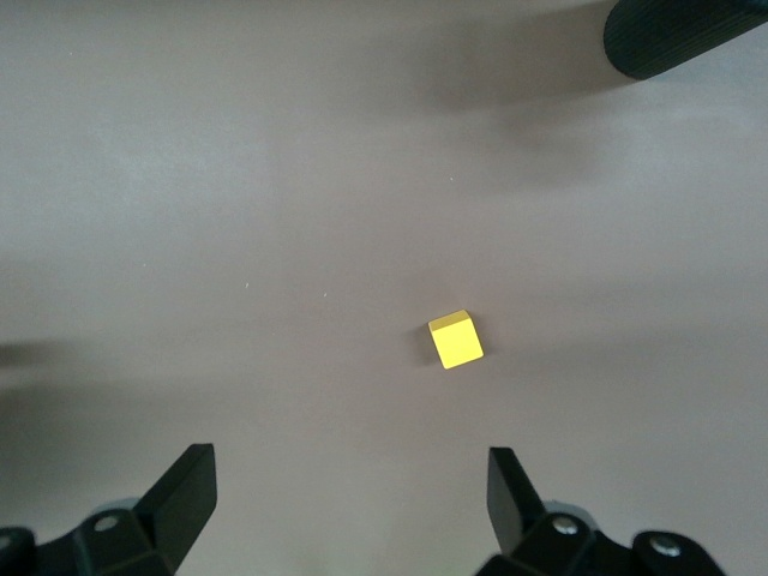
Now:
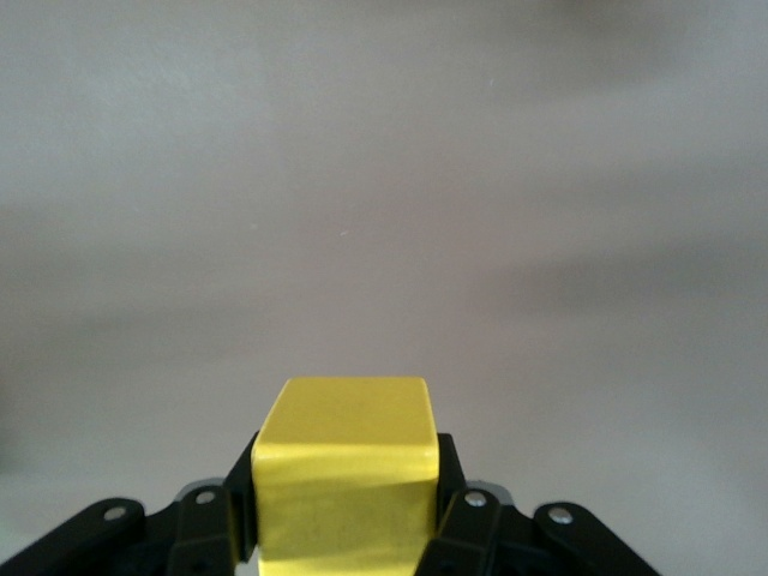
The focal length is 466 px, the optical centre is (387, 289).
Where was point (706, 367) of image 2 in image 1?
[635, 424]
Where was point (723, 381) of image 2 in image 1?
[651, 437]
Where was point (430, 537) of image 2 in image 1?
moved
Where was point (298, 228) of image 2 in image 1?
[285, 288]
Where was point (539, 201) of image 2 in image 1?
[490, 274]
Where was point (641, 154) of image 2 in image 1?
[570, 240]
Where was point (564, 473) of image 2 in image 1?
hidden
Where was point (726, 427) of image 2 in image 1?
[658, 481]
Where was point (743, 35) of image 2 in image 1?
[637, 157]
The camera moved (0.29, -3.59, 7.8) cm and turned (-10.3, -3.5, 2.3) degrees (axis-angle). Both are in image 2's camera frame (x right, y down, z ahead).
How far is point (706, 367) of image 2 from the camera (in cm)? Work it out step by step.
Same point in image 1: (635, 424)
Lens distortion: small
Corrected for the turn = (635, 424) rotated by (10.3, 3.5, -2.3) degrees = (667, 329)
Disparity in x = 667 − 706 = -39 px
Pixels from centre = 667 − 387 = 280 px
Depth = (focal length × move right − pixels from centre × move ahead) ÷ disparity = (466 × 0.29 − 280 × 7.8) ÷ (-39) = (135.14 − 2184) ÷ (-39) = -2048.86 ÷ (-39) = 52.5 cm
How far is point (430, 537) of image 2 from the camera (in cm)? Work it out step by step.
Same point in image 1: it moved, so can't triangulate
Depth ≈ 13.4 cm
